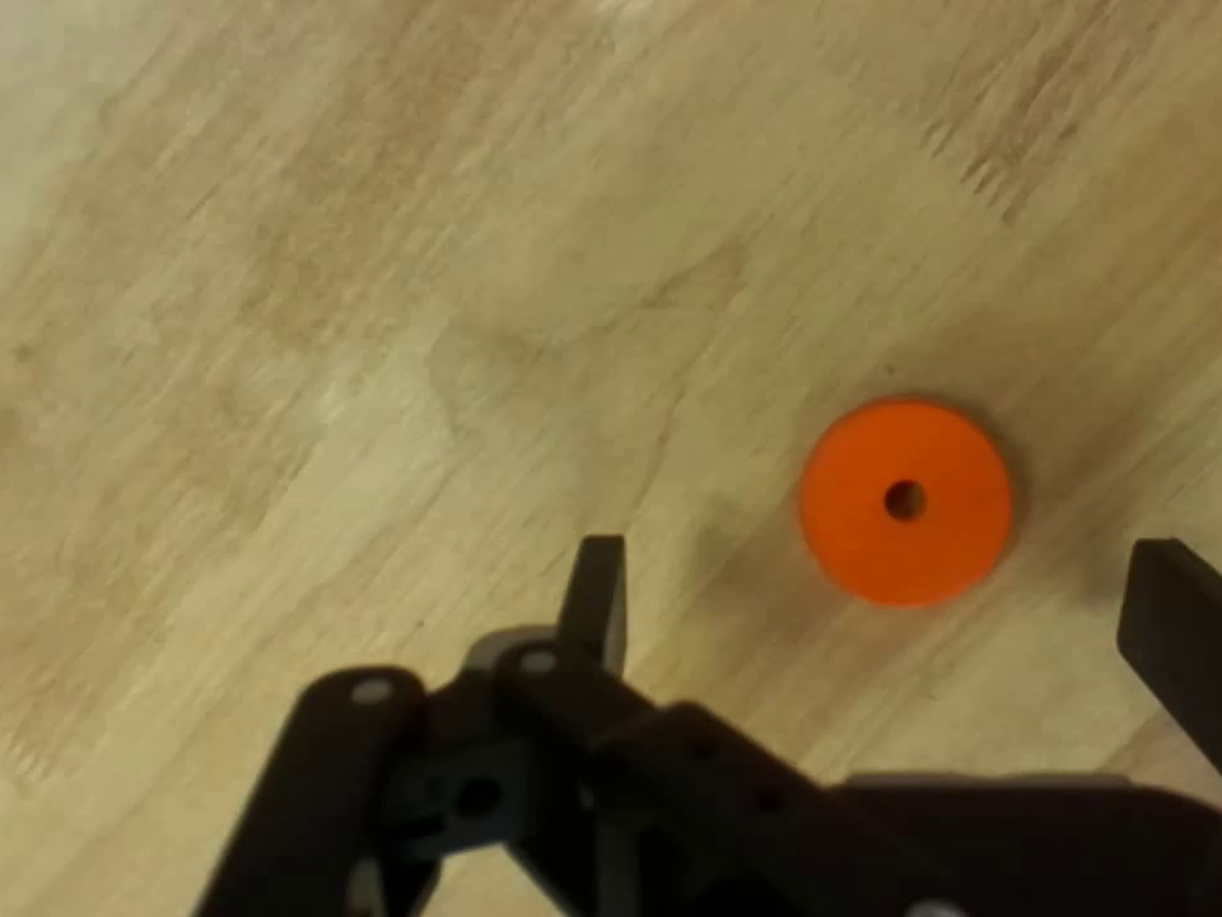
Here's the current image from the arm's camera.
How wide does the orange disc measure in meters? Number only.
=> 0.036
